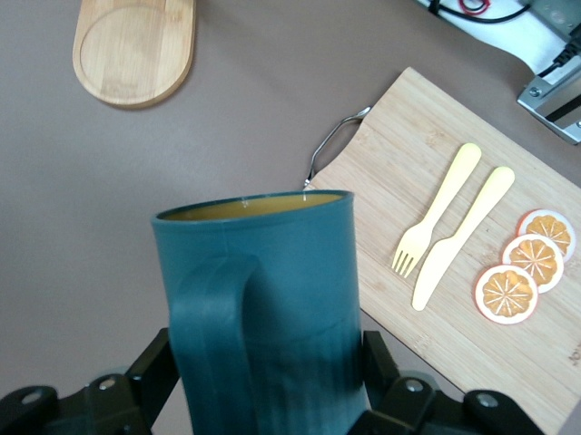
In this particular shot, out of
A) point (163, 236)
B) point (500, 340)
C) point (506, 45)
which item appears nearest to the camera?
point (163, 236)

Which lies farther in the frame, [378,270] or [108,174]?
[108,174]

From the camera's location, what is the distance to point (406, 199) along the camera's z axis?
1.182 feet

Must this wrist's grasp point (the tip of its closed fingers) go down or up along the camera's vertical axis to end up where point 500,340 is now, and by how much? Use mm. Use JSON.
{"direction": "down", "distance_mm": 53}

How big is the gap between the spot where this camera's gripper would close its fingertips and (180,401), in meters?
0.238

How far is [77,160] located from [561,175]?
1.710 ft

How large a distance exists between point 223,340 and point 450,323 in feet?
1.004

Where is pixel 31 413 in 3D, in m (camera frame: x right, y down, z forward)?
(-0.070, 0.052, 0.093)

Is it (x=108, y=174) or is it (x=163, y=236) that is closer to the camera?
(x=163, y=236)

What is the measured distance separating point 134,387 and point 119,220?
0.988 ft

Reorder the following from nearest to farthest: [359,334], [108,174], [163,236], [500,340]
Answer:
[163,236] → [359,334] → [500,340] → [108,174]

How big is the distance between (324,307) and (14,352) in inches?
15.40

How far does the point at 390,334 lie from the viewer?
35.3 centimetres

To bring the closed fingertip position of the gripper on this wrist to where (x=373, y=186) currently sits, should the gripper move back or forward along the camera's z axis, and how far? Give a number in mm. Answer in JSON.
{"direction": "forward", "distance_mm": 199}

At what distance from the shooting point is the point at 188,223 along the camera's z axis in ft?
0.349

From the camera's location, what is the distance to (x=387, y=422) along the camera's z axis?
0.085 metres

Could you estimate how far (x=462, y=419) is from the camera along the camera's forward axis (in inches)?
3.94

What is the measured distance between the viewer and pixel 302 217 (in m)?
0.108

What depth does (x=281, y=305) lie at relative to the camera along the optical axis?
11.0 cm

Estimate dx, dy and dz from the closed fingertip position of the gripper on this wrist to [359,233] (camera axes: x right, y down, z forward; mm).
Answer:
(77, -50, 191)

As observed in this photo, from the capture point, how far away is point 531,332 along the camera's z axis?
0.337m

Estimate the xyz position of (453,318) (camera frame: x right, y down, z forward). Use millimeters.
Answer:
(155, 95, 340)

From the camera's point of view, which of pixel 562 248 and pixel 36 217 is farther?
pixel 36 217

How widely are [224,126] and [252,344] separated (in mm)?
325

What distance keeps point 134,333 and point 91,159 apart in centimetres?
19.8

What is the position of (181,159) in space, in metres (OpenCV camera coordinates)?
(-0.124, -0.069, 0.389)

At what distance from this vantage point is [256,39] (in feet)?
1.356
